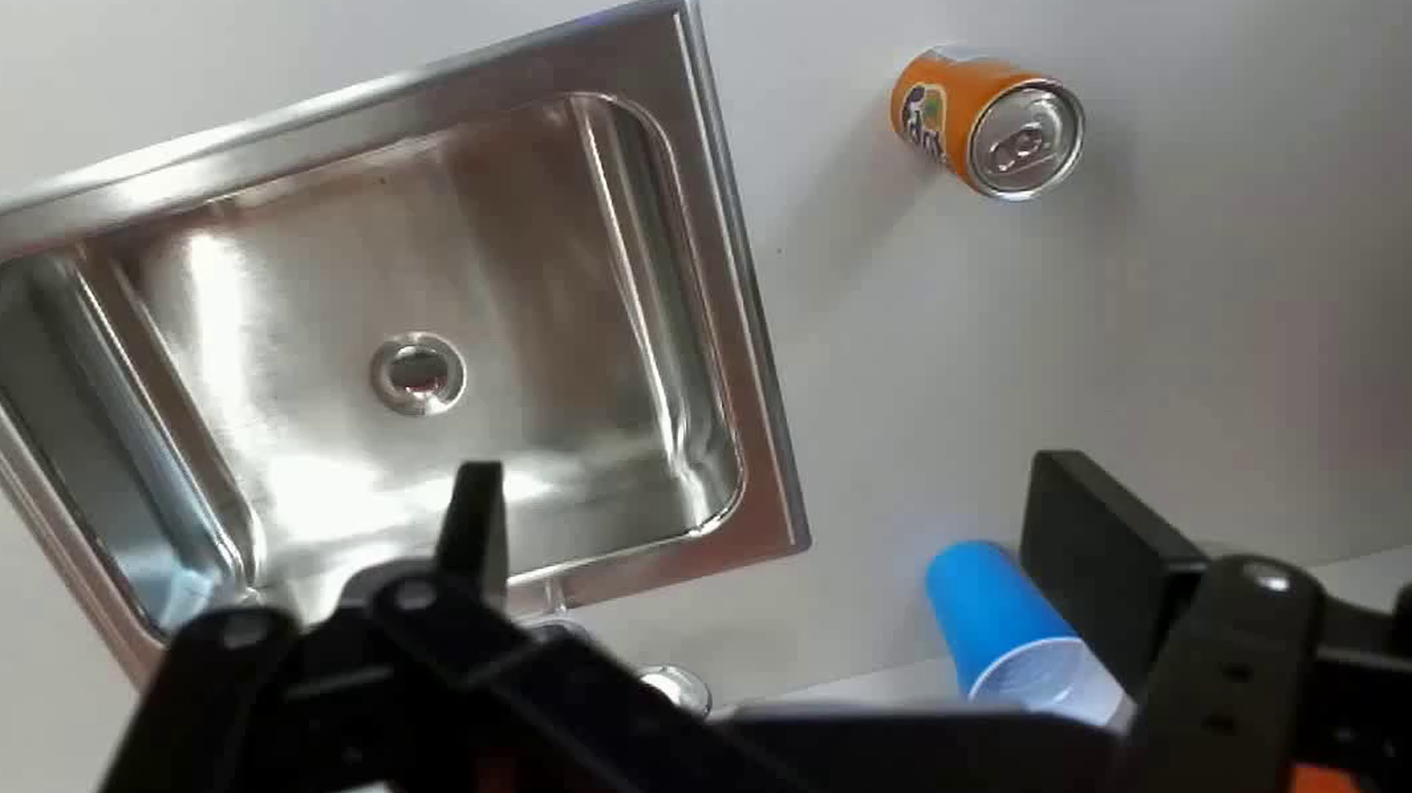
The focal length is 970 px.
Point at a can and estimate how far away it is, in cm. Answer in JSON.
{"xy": [984, 113], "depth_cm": 42.9}
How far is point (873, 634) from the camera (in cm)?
69.6
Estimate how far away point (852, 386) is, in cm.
60.3
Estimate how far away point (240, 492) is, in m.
0.73
